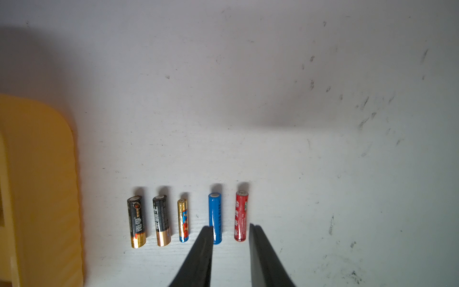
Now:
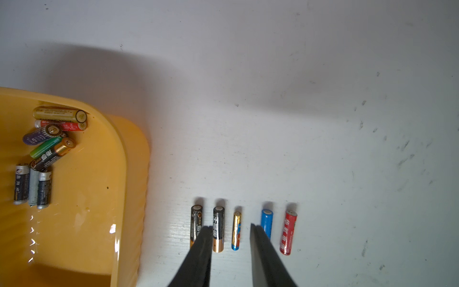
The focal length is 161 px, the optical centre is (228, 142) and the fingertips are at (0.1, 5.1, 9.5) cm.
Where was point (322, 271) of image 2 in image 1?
[287, 255]
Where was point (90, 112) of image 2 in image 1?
out of view
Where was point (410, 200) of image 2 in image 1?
[377, 165]
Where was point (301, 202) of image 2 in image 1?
[254, 181]
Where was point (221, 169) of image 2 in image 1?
[159, 153]
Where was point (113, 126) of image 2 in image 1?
out of view
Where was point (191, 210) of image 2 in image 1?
[127, 202]
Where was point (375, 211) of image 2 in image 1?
[338, 183]
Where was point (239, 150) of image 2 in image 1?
[176, 128]
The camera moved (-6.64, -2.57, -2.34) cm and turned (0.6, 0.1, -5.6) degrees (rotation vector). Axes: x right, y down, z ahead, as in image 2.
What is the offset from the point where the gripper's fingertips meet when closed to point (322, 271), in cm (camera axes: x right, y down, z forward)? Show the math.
Match in image 1: (287, 255)
Lens distortion: small
Without the rotation = (287, 255) rotated by (-0.6, -0.1, 5.6) degrees = (276, 263)
Parallax in x = 276 - 322 = -46 px
Pixels from centre = 276 - 228 = 48 px
Depth = (focal length · move right - pixels from centre · move ahead) / parallax = (161 · (-6.64) - 48 · (-2.34)) / (-46) = (-1069.04 - (-112.32)) / (-46) = -956.72 / (-46) = 20.8 cm
Right of the camera ≈ 12.2 cm
Down from the camera ≈ 15.5 cm
From the fingertips = (right, down, depth) - fingertips = (12.2, 15.5, 20.8) - (0.1, 5.1, 9.5) = (12.1, 10.4, 11.3) cm
Between the fingers? no
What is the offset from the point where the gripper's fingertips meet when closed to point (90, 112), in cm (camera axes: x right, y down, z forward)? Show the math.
Match in image 1: out of view, so can't triangulate
Estimated depth ≈ 12.8 cm
Right of the camera ≈ -11.0 cm
Down from the camera ≈ -2.2 cm
From the fingertips = (right, down, depth) - fingertips = (-11.0, -2.2, 12.8) - (0.1, 5.1, 9.5) = (-11.1, -7.3, 3.3) cm
Between the fingers? no
